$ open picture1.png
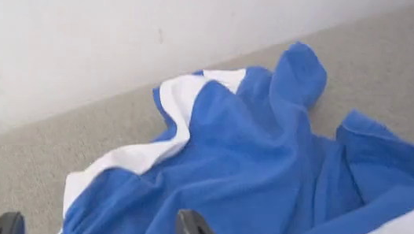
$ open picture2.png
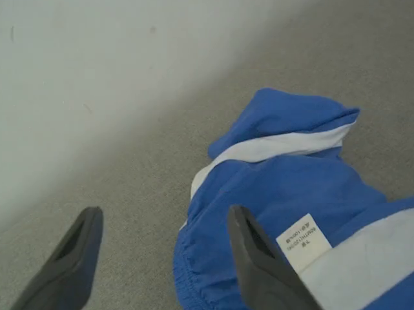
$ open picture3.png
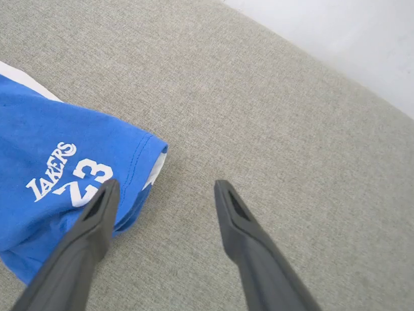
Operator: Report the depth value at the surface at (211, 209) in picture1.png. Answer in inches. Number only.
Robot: 8.9
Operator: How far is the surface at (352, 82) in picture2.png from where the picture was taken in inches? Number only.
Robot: 15.5
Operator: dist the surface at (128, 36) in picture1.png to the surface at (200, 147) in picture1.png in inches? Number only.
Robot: 11.5
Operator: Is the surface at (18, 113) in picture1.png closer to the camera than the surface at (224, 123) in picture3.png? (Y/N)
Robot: N
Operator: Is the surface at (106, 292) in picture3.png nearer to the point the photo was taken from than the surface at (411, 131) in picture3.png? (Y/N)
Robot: Y
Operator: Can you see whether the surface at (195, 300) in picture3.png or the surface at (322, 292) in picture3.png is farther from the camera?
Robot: surface at (322, 292) in picture3.png
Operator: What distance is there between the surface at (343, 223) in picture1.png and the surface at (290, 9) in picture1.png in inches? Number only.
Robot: 18.6
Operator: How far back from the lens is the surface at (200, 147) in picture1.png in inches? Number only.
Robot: 11.2
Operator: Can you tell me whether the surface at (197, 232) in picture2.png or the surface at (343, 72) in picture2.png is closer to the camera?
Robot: surface at (197, 232) in picture2.png
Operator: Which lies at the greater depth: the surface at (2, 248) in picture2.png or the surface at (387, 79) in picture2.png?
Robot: surface at (387, 79) in picture2.png
